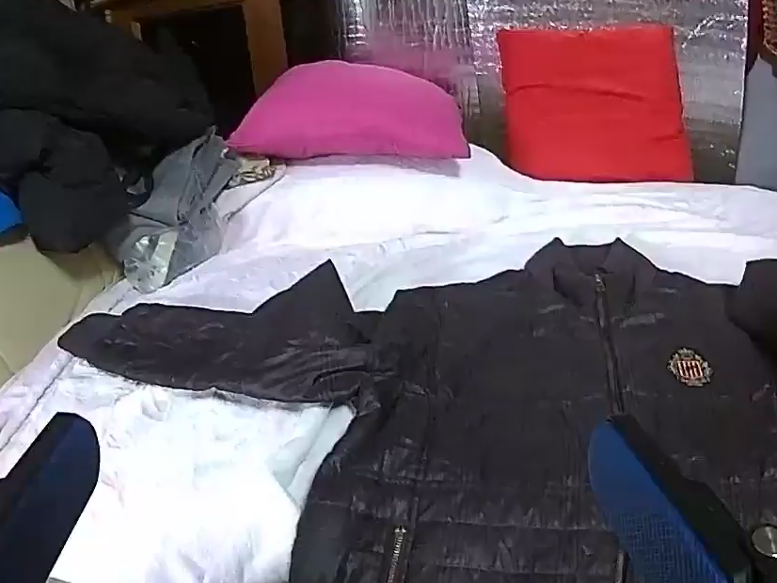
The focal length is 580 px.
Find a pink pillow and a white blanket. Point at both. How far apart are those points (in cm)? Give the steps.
Pink pillow: pixel (329, 107), depth ≈ 94.7 cm
White blanket: pixel (193, 511), depth ≈ 45.3 cm
Offset in the image plane ≈ 47.6 cm
Depth offset = 94.7 - 45.3 = 49.4 cm
Straight-line distance = sqrt(offset in the image plane^2 + depth offset^2) = sqrt(47.6^2 + 49.4^2) = 68.6 cm
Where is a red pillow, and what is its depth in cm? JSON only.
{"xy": [590, 99], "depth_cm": 108.0}
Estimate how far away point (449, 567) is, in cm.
36.7
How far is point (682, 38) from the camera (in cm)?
107.4
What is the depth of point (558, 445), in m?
0.440
